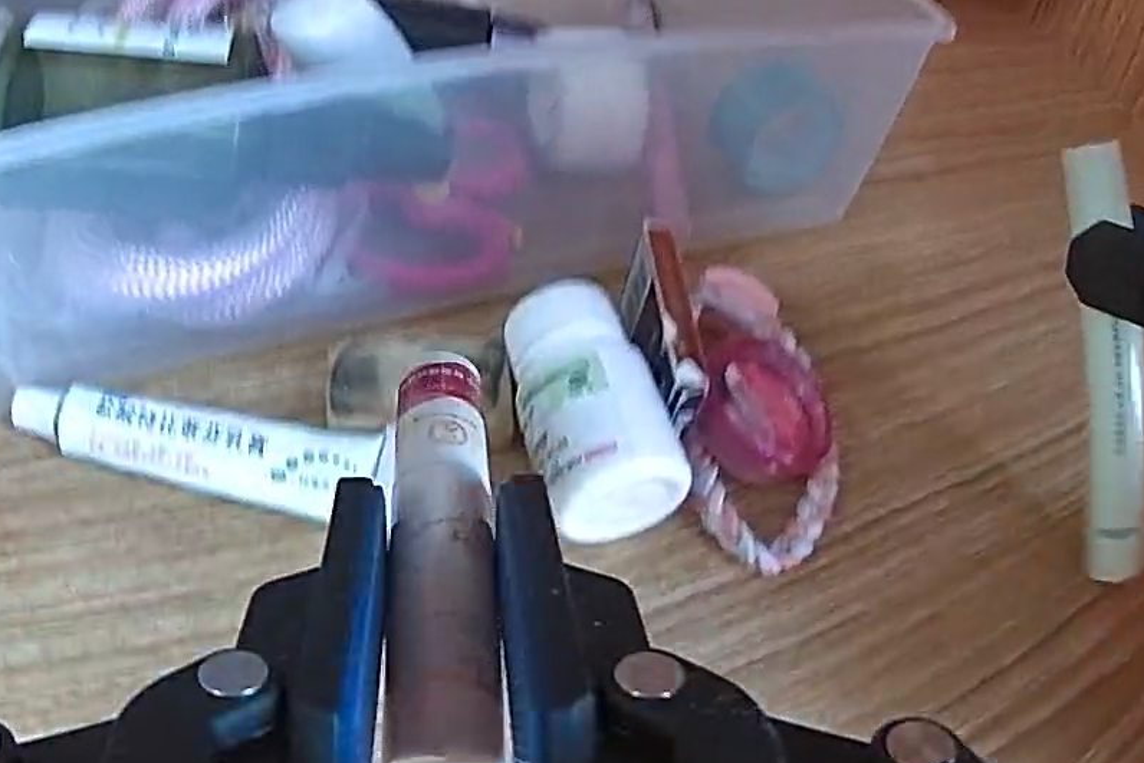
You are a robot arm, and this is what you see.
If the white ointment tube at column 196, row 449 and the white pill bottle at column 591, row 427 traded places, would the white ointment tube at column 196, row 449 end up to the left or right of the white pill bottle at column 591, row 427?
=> Right.
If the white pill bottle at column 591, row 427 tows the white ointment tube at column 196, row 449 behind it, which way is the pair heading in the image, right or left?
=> Right.
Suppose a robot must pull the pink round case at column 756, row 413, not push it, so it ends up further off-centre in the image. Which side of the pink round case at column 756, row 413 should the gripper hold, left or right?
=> Right.
